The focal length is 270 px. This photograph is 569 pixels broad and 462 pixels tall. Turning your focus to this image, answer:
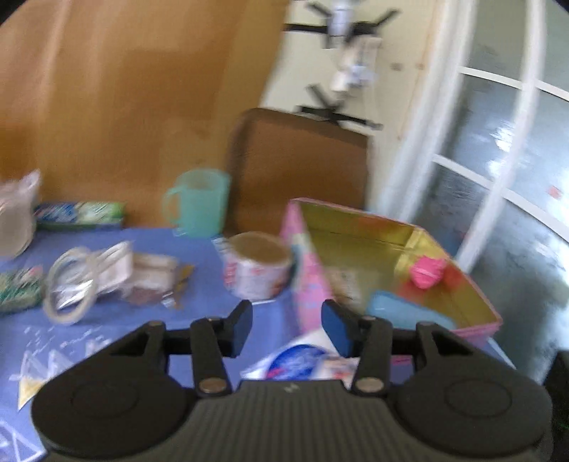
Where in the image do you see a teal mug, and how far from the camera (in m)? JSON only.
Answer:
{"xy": [199, 202], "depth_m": 0.392}

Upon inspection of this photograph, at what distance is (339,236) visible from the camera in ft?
1.72

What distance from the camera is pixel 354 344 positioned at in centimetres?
9.3

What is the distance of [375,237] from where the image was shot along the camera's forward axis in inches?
21.37

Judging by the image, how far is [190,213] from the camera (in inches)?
15.70

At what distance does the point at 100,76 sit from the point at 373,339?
1.628 ft

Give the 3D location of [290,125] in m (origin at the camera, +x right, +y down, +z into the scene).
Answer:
(0.000, -0.225, 0.469)

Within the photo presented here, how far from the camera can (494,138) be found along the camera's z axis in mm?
440

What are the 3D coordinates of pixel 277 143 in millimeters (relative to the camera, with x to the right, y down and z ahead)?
(-24, -188, 473)

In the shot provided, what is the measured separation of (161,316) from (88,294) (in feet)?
0.28

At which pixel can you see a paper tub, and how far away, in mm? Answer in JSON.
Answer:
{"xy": [256, 273], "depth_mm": 305}

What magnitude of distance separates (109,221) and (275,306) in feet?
0.98

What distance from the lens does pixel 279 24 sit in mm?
357

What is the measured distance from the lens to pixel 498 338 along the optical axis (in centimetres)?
41.4

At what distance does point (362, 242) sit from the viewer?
53.7cm

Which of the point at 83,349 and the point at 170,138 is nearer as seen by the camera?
the point at 83,349

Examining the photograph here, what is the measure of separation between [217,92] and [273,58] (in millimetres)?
122

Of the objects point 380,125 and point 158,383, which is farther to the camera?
point 380,125

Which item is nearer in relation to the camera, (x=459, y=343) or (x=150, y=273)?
(x=459, y=343)
